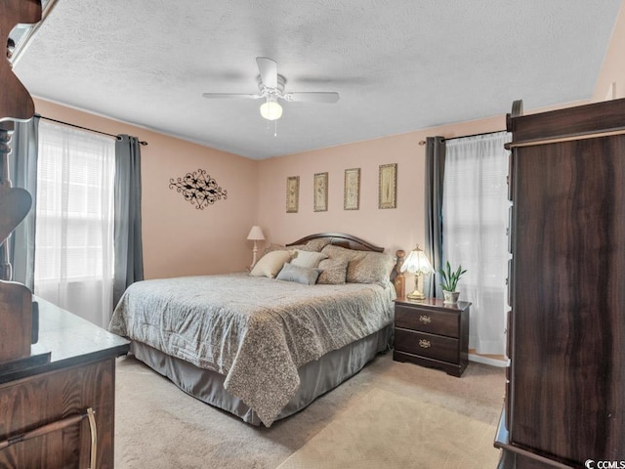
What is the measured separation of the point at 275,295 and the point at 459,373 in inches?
72.9

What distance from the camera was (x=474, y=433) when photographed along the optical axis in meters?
2.10

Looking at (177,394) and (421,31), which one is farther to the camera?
(177,394)

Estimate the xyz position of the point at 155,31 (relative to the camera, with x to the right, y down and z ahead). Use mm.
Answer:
(-966, -1248, 1989)

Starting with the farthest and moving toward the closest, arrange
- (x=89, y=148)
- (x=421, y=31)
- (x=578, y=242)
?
(x=89, y=148) → (x=421, y=31) → (x=578, y=242)

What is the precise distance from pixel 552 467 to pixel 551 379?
0.28 m

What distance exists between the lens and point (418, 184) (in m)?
3.76

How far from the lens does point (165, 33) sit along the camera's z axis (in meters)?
2.00

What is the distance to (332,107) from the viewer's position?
3.13m

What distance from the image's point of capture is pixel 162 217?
13.3 ft

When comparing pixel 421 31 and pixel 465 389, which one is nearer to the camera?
pixel 421 31

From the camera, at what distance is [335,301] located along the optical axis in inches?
109

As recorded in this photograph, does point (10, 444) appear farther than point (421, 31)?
No

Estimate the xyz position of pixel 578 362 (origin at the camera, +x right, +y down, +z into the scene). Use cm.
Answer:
(82, 40, 100)

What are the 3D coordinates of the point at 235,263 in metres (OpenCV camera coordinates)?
(-1.20, 0.45, 5.04)

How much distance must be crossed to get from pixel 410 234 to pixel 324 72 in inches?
83.4

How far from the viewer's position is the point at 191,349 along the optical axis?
241 cm

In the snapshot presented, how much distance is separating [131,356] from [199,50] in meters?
2.96

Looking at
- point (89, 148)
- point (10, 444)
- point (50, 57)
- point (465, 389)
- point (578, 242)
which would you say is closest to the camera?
point (10, 444)

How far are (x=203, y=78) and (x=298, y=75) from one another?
2.49ft

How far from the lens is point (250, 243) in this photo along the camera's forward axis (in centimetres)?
530

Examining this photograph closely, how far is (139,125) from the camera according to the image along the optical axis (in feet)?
12.4

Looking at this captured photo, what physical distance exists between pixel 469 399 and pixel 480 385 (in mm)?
340
